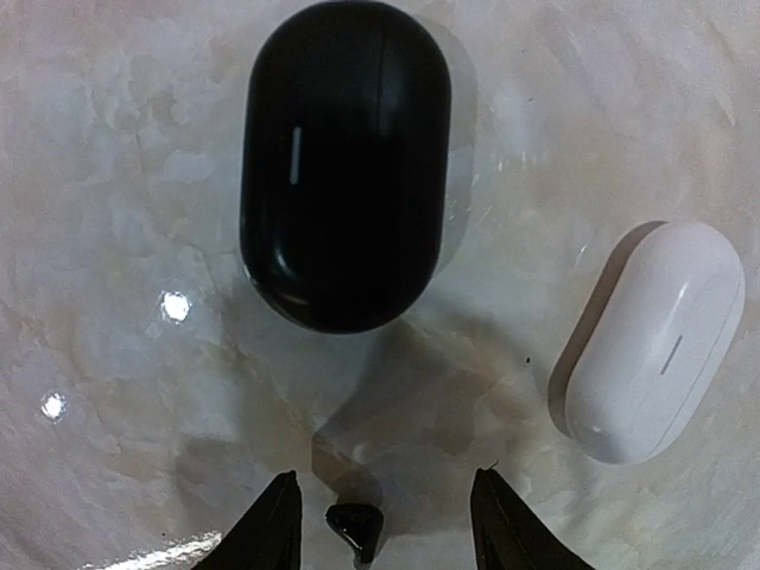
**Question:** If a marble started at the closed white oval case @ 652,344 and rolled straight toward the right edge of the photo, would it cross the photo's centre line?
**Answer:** no

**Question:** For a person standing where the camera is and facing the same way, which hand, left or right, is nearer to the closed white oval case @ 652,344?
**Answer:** right

